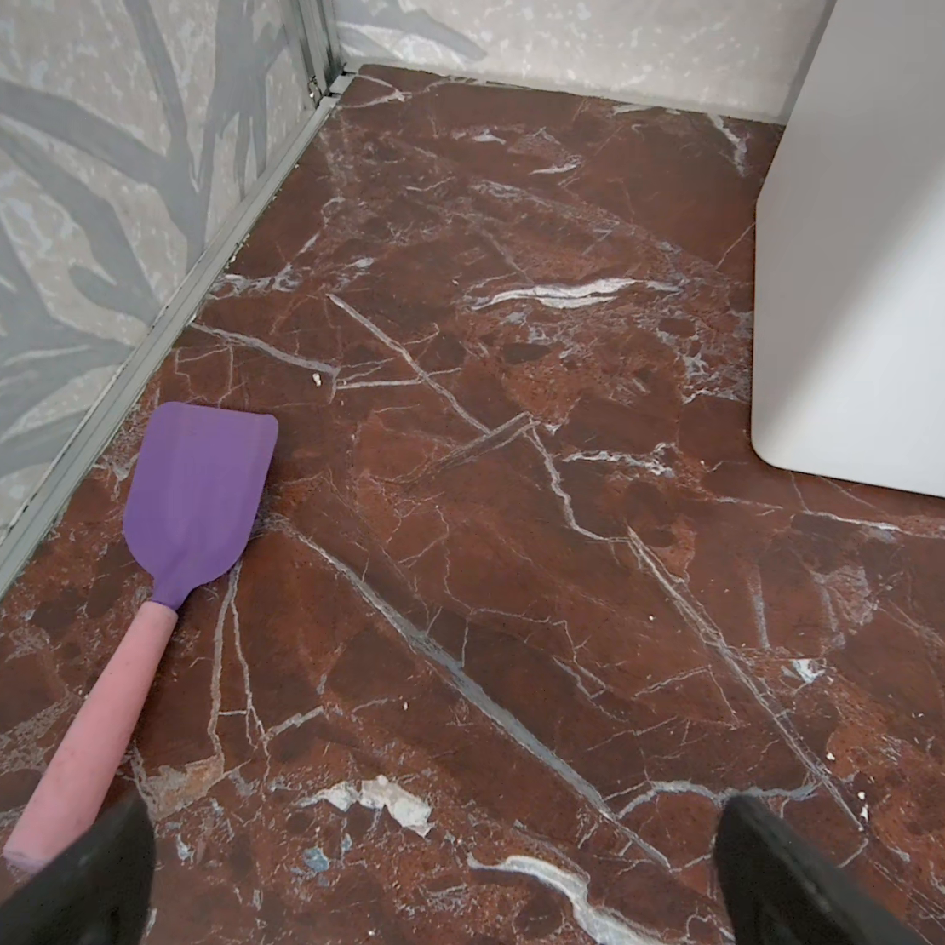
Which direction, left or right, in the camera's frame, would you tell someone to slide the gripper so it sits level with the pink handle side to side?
Left
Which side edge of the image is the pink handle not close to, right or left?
Right
